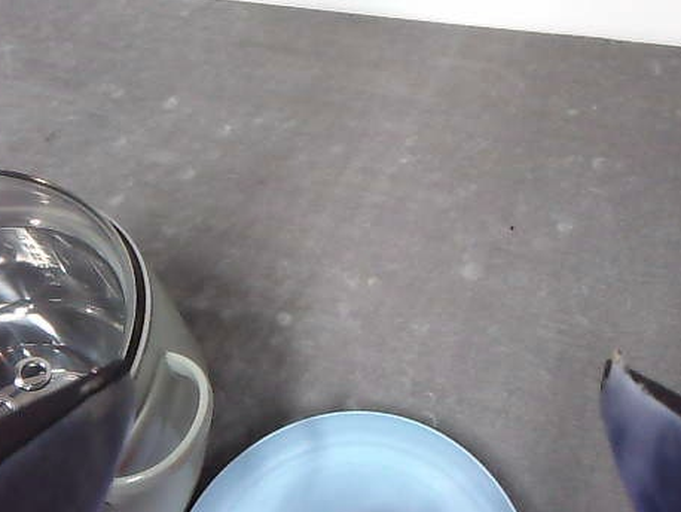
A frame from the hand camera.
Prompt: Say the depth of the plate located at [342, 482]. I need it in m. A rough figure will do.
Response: 0.41 metres

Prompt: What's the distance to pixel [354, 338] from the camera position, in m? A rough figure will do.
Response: 0.48 metres

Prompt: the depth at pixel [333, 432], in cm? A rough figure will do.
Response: 41 centimetres

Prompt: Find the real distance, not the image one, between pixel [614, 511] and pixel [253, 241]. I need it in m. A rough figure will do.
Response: 0.32 metres

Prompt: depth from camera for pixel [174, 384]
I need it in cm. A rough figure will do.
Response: 34 centimetres

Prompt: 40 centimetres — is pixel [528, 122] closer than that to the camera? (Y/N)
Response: N

